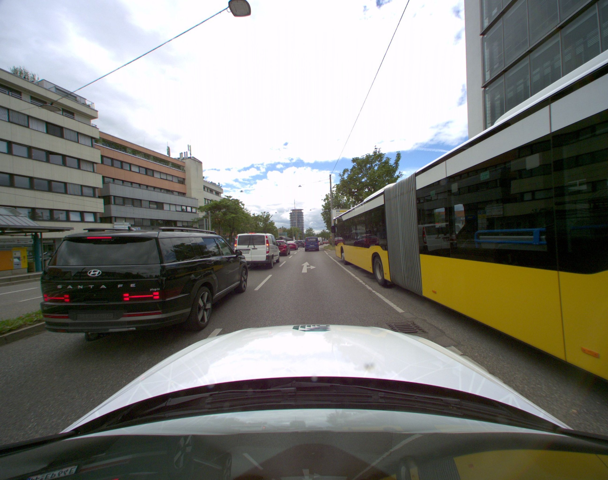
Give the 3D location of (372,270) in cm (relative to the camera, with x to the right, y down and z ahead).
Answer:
(222, 107, 783)

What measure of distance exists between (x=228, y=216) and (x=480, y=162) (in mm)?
49685

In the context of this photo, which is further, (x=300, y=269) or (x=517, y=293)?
(x=300, y=269)

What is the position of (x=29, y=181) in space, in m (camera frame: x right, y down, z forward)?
(-34.97, -7.08, 28.59)

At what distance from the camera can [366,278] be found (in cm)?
842

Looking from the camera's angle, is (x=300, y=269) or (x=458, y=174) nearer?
(x=458, y=174)

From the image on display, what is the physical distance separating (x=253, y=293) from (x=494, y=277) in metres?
5.58

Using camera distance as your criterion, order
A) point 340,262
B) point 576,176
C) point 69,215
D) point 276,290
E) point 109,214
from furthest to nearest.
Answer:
point 109,214 → point 69,215 → point 340,262 → point 276,290 → point 576,176

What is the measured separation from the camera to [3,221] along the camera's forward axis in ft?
56.0

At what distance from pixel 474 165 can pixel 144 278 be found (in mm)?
4566

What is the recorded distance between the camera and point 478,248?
330 cm

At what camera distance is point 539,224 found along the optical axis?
4272mm

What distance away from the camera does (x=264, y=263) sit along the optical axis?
441 inches

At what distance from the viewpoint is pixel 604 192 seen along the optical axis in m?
3.67

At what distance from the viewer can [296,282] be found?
26.9 ft

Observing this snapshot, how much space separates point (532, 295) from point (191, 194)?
6751 centimetres

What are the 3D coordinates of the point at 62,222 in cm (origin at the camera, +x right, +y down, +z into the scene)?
(-3371, -224, 3121)

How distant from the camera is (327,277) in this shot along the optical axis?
892 cm

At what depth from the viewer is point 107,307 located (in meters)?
2.75

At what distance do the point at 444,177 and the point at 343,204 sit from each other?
3178 cm

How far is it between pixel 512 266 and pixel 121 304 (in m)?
4.74

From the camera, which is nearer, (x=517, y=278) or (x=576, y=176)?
(x=517, y=278)

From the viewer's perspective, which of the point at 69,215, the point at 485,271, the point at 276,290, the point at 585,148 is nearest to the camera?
the point at 485,271
